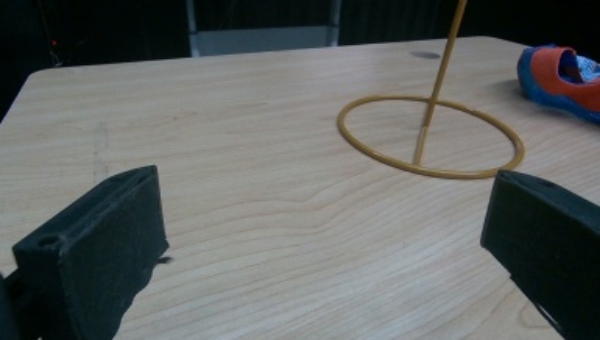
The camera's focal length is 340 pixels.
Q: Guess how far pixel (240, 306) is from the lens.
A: I'd estimate 154mm.
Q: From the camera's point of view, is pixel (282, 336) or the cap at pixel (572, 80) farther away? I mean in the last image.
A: That's the cap at pixel (572, 80).
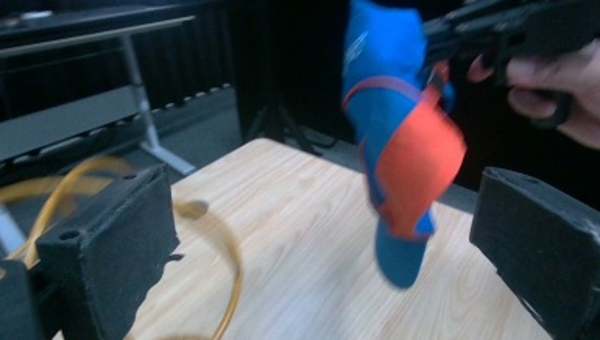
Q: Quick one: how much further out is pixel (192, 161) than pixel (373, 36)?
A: 1611mm behind.
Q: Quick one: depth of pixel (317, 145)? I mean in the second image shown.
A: That's 1915mm.
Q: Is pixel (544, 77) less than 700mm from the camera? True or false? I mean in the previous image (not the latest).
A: True
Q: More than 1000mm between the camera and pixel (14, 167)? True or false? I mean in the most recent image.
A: True
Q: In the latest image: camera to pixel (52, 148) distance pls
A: 1922mm, roughly.
